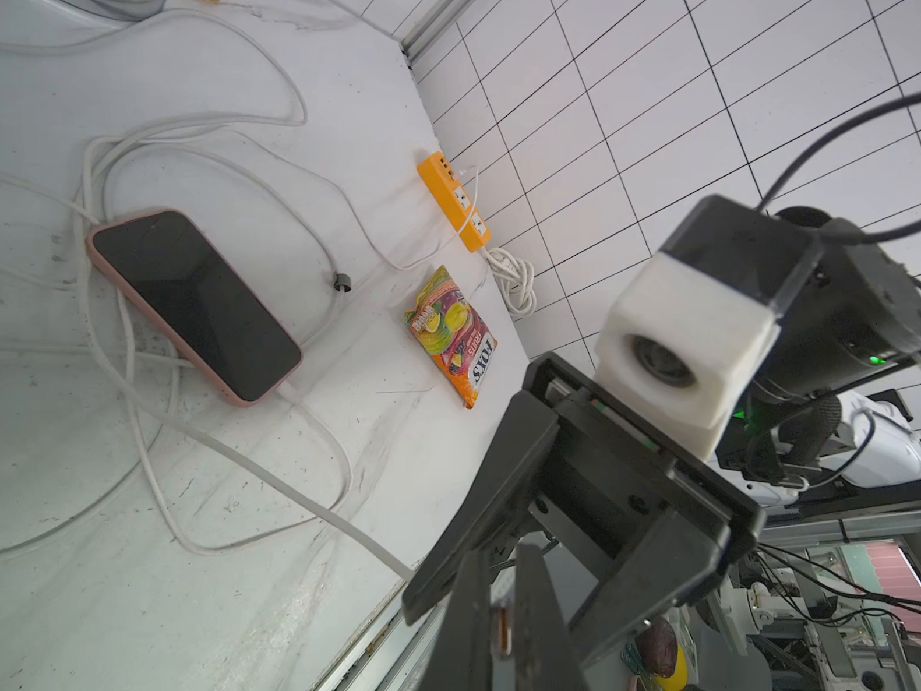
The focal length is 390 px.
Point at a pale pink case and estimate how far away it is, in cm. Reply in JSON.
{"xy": [194, 303], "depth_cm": 29.6}
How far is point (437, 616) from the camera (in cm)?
40.5
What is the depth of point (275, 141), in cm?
42.7
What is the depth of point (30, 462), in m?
0.22
